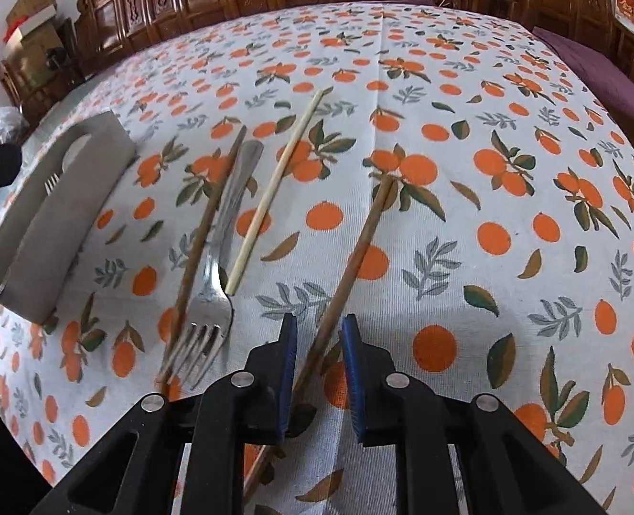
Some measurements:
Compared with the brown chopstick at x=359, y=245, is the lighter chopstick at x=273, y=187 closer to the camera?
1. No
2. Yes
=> 1.
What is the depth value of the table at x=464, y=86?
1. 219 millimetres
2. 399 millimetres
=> 1.
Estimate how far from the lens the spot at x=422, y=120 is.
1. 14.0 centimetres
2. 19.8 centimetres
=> 2.
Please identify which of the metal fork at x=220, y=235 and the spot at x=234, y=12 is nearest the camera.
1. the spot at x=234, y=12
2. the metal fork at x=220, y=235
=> 2.
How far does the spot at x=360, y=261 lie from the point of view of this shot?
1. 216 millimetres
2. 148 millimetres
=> 2.
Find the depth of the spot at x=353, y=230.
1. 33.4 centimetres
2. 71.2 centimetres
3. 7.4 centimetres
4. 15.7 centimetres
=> 4.
